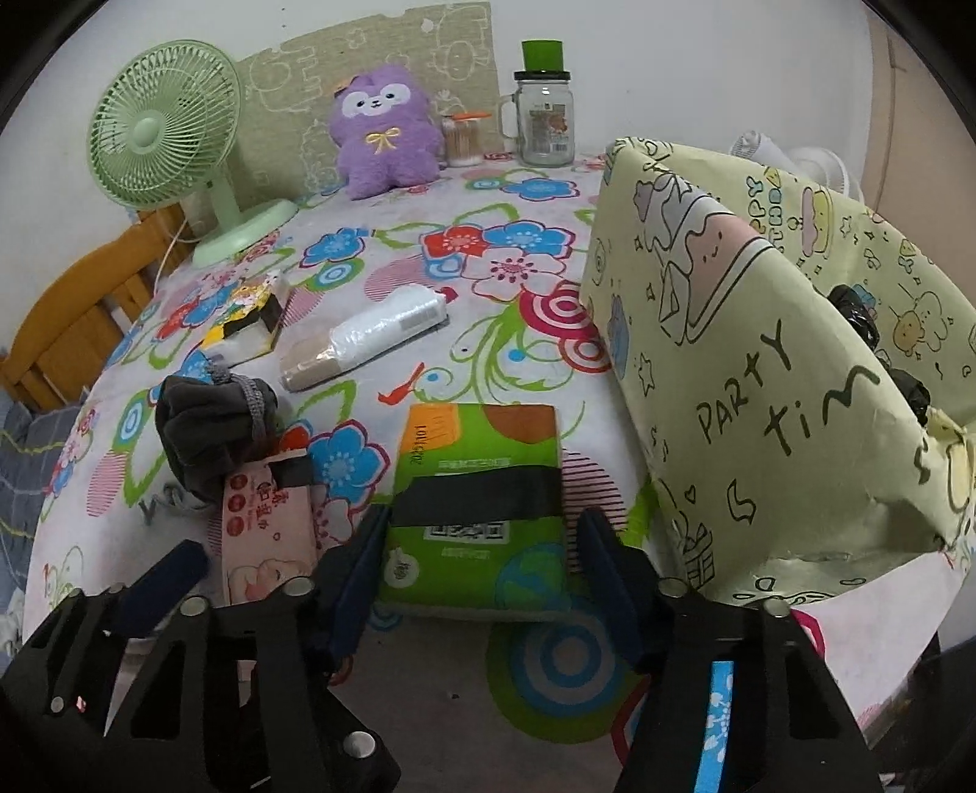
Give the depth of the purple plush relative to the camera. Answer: 34.5 centimetres
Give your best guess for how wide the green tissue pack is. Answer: 5.0 centimetres
